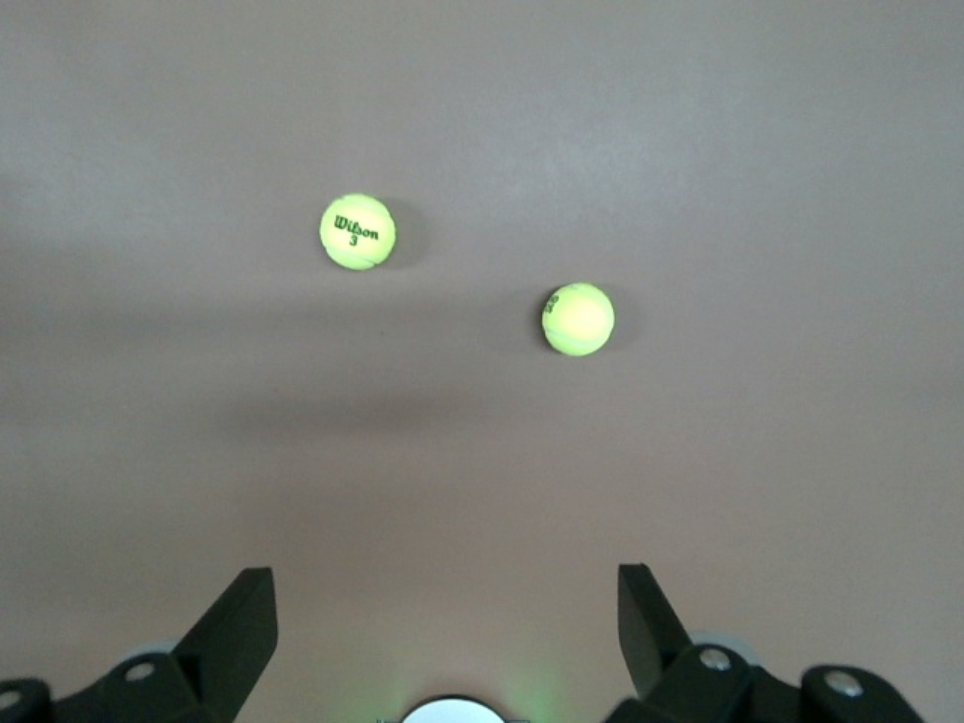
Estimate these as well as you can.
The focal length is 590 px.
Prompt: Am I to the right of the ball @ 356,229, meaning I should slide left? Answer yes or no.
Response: Yes

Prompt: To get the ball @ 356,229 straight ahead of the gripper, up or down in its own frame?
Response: Up

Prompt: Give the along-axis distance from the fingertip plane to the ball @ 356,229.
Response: 371 mm

